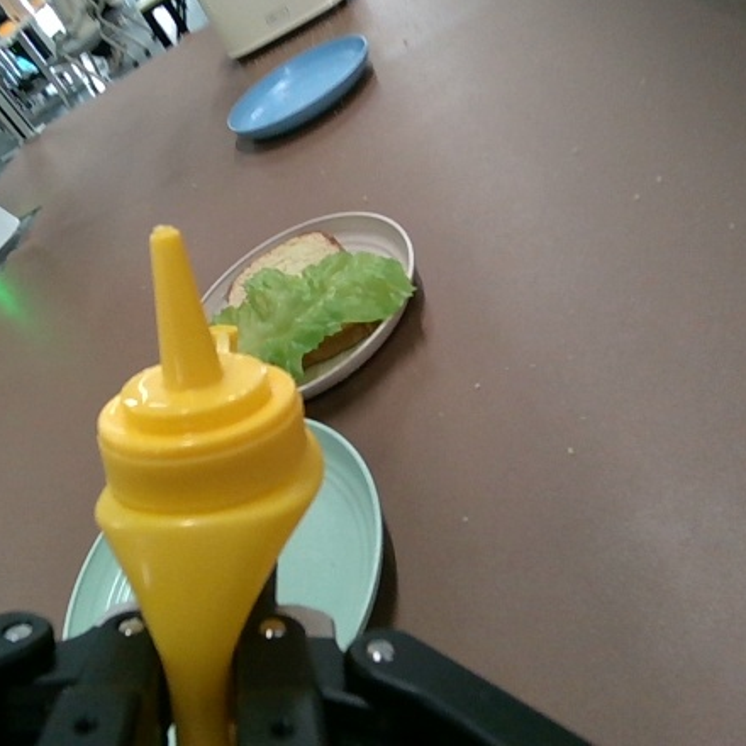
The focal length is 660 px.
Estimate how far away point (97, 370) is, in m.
0.614
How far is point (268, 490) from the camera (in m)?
0.113
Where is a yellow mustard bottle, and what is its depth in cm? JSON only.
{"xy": [207, 448], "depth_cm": 10.8}
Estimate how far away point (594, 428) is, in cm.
31.8
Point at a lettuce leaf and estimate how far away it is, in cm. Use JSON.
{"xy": [290, 312], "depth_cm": 44.3}
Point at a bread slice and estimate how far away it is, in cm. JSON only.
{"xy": [309, 246], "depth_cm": 52.0}
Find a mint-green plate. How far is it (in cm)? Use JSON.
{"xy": [329, 563], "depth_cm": 33.5}
